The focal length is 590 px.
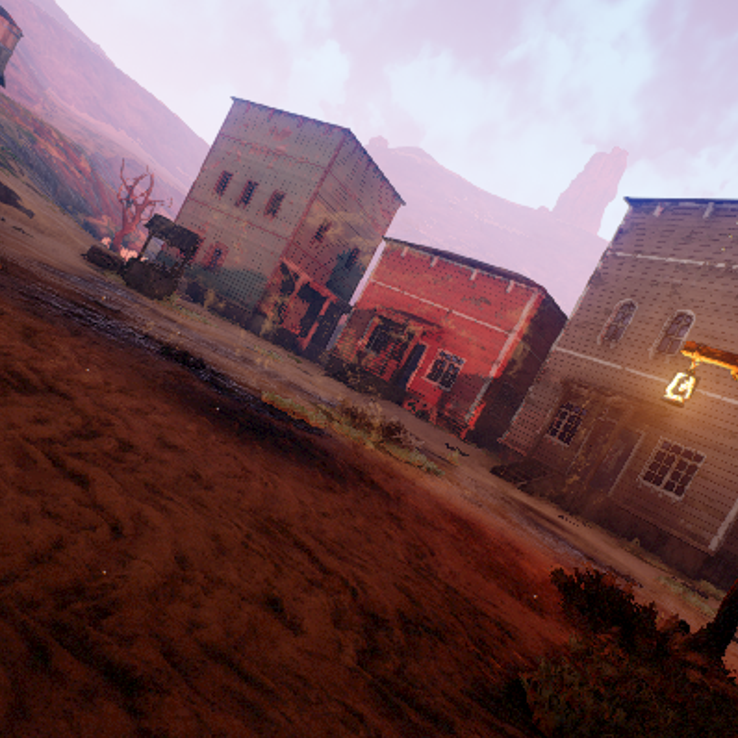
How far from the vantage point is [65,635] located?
5.59ft

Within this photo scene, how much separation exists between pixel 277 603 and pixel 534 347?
25.1 metres

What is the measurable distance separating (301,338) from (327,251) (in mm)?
5440

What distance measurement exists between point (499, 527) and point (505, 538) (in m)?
0.59

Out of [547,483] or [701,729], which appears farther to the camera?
[547,483]

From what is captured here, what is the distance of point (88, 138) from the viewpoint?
72247mm

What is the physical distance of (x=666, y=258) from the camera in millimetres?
21462

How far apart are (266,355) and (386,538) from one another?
39.1 ft

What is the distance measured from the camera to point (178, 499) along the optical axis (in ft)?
10.6

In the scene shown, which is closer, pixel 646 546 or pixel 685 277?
pixel 646 546

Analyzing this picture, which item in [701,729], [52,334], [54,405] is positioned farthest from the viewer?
[52,334]

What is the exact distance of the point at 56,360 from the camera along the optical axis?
4.61 meters

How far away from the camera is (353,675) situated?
2404 mm

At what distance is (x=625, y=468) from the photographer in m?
19.4

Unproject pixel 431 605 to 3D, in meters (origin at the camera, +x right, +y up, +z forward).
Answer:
(0.38, -1.51, 3.83)

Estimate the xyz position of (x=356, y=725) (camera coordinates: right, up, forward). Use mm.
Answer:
(-50, -1240, 2051)

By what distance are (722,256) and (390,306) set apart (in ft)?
42.4

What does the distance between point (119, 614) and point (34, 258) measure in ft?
37.3

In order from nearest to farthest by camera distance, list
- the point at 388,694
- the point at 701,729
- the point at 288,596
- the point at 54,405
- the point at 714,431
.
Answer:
the point at 388,694, the point at 288,596, the point at 54,405, the point at 701,729, the point at 714,431

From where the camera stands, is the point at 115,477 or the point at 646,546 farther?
the point at 646,546

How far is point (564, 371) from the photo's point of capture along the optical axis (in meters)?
22.6

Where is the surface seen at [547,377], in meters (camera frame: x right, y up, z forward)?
(6.54, -0.31, 23.04)

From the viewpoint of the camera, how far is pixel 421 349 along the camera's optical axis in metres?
35.1
